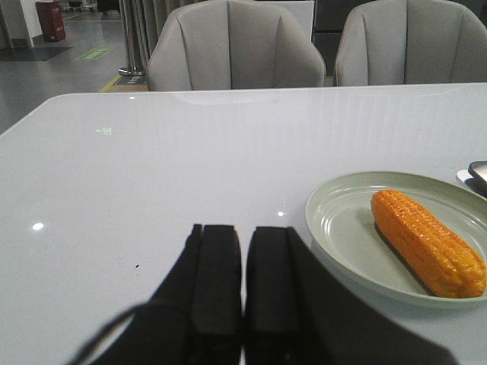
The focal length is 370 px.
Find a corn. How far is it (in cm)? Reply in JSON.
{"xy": [450, 269], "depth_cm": 28.7}
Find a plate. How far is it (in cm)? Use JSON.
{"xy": [340, 222], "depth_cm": 39.2}
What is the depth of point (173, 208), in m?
0.439
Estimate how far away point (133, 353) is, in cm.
6.3
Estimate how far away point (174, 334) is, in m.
0.067
